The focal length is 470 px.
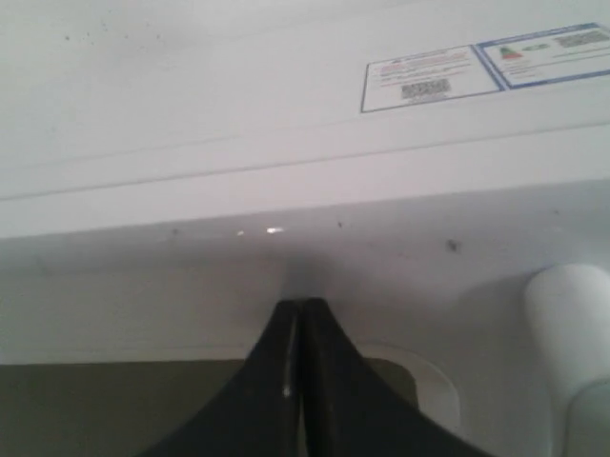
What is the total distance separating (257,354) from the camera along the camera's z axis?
0.09 m

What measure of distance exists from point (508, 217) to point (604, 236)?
0.02 metres

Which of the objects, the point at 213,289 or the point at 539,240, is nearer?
the point at 539,240

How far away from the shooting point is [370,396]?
7.5cm

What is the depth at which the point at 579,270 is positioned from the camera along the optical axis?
0.334ft

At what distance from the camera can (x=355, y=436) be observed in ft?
0.21

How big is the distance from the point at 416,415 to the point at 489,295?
0.162 feet

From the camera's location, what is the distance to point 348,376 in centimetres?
8.1

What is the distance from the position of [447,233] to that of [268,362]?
47 mm

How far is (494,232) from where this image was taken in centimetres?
10.1

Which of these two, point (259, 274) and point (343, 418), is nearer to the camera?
point (343, 418)

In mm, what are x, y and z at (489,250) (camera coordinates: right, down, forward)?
(41, 9, 104)

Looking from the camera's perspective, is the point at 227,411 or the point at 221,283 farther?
the point at 221,283

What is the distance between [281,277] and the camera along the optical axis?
0.12 metres

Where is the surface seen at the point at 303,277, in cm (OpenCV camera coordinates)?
(0.0, 1.7, 11.6)

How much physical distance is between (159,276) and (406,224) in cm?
6.6

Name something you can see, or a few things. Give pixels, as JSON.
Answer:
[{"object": "white bar handle", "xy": [573, 328]}]

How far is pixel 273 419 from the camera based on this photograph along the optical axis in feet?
0.23
